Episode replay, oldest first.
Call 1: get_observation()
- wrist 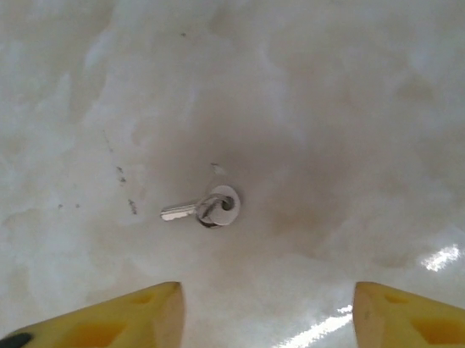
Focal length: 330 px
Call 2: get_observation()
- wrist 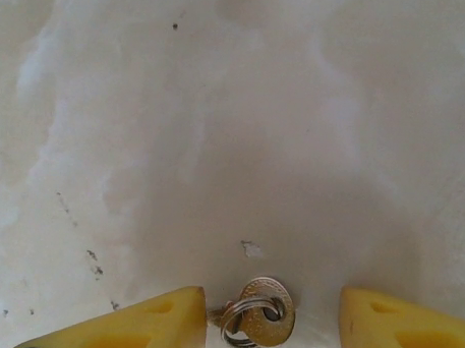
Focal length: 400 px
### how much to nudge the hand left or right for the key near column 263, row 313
0.1 inches left

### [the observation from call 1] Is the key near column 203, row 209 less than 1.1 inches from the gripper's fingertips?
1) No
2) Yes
1) No

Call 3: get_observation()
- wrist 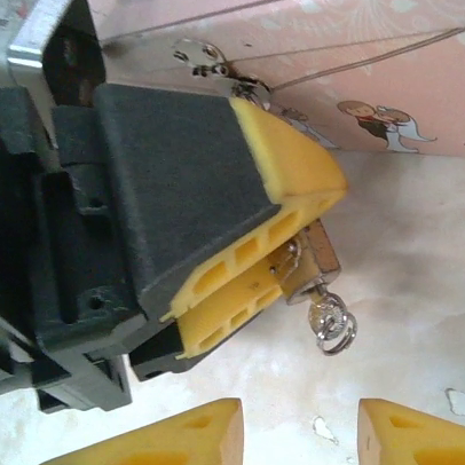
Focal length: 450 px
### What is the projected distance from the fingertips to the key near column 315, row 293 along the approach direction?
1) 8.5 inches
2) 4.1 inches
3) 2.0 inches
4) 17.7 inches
3) 2.0 inches

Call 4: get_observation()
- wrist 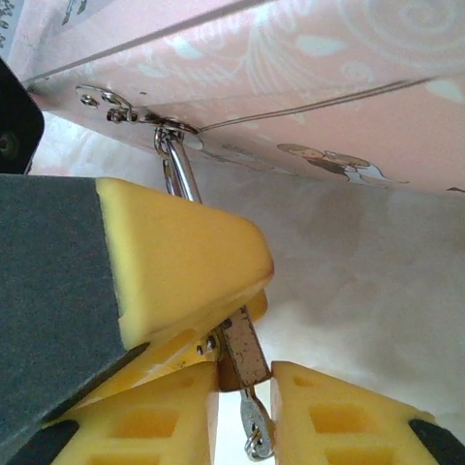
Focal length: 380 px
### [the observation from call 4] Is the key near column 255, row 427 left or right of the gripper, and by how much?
0.1 inches right

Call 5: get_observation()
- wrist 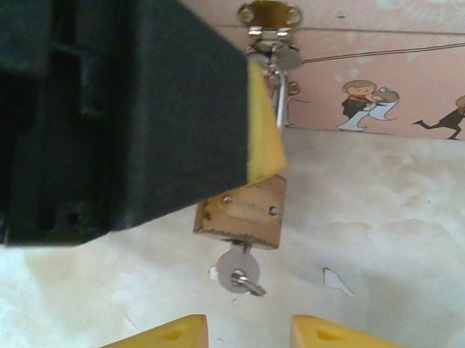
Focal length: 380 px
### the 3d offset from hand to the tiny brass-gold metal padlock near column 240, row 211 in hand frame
0.1 inches left / 0.5 inches up / 1.6 inches forward

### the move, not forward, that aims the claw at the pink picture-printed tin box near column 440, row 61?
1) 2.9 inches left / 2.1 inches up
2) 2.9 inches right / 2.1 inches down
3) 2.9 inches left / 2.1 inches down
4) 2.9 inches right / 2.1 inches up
4) 2.9 inches right / 2.1 inches up

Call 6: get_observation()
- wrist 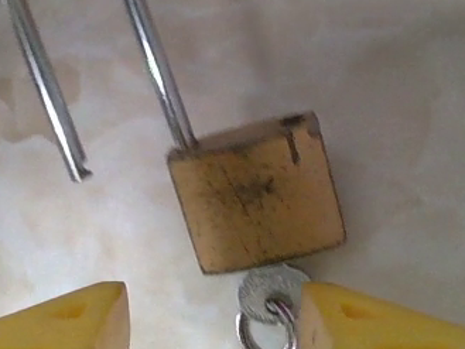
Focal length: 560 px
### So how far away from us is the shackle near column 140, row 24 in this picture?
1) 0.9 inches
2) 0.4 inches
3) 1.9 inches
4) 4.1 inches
4) 4.1 inches

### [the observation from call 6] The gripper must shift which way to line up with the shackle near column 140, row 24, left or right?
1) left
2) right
1) left

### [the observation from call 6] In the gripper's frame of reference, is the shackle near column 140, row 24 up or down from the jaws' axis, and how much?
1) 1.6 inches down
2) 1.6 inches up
2) 1.6 inches up

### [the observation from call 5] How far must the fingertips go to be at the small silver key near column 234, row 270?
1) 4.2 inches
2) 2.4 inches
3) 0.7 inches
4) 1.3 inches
4) 1.3 inches

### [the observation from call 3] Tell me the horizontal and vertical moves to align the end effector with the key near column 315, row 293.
0.2 inches right / 0.0 inches up

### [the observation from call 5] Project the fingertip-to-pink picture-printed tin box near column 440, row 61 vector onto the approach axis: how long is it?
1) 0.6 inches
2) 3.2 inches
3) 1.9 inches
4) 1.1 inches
2) 3.2 inches

